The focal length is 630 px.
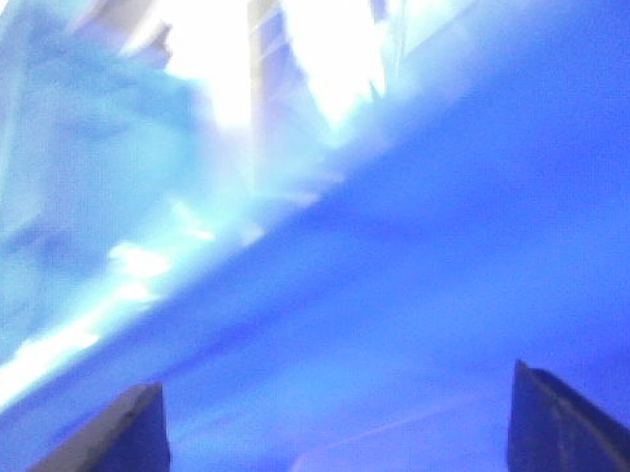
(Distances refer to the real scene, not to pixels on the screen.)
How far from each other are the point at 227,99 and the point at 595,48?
1.499ft

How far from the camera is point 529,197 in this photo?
5.18 inches

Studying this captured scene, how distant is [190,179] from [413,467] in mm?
271

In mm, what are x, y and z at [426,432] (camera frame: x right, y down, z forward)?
(51, 89, 286)

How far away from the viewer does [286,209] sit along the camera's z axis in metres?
0.15

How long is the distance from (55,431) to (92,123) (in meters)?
0.22

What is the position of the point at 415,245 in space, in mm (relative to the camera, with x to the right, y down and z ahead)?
(23, 2, 148)

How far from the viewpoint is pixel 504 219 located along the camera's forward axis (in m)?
0.14

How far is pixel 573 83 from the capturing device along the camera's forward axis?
10.7 cm

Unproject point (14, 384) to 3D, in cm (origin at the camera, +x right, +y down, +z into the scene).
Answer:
(-11.4, 5.7, 24.7)

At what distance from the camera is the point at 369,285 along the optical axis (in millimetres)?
165

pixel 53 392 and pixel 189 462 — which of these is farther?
pixel 189 462

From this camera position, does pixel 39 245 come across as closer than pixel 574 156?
No

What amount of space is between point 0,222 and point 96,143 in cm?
9.1

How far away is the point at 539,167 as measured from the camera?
123 mm

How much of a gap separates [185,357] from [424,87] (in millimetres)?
118

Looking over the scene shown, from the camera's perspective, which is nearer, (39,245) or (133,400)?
(133,400)

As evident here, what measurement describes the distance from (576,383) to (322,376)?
97 millimetres

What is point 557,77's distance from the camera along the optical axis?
10.8 centimetres

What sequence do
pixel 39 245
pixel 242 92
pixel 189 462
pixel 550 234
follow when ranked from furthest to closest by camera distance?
pixel 242 92
pixel 39 245
pixel 189 462
pixel 550 234

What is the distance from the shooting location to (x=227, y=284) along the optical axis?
16.4cm

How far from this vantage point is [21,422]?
0.837ft

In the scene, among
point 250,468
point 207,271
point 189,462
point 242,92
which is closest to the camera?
point 207,271
